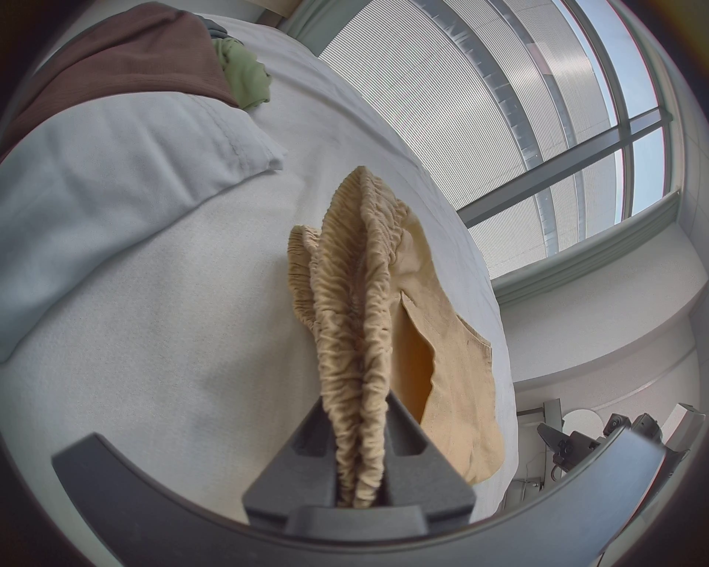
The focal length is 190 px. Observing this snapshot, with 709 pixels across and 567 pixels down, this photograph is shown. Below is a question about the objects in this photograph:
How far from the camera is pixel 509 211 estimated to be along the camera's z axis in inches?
41.42

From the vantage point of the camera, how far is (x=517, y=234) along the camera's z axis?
1.159m

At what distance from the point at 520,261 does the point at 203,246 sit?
1948 mm

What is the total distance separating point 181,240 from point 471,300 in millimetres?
568

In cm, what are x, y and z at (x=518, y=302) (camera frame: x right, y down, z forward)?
(158.4, 18.2, 149.8)

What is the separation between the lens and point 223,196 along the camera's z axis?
10.6 cm

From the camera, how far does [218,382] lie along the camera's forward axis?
0.074m

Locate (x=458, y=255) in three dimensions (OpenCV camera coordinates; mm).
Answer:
(311, -85, 529)

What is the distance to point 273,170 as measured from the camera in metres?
0.145

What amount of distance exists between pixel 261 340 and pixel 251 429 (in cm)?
4.9

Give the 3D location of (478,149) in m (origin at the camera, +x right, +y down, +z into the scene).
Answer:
(0.740, -0.808, 0.875)

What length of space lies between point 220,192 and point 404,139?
1177 millimetres

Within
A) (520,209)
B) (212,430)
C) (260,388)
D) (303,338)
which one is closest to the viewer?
(212,430)

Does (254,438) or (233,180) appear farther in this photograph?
(233,180)

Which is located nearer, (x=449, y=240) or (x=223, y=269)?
(x=223, y=269)

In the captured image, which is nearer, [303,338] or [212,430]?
[212,430]

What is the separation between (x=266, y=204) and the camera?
0.427ft

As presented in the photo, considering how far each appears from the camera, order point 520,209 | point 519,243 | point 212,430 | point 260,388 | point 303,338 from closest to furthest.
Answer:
point 212,430, point 260,388, point 303,338, point 520,209, point 519,243

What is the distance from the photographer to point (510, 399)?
557 mm

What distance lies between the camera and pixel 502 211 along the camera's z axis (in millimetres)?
1069

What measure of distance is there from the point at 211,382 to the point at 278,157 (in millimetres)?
166

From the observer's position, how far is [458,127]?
0.801 metres
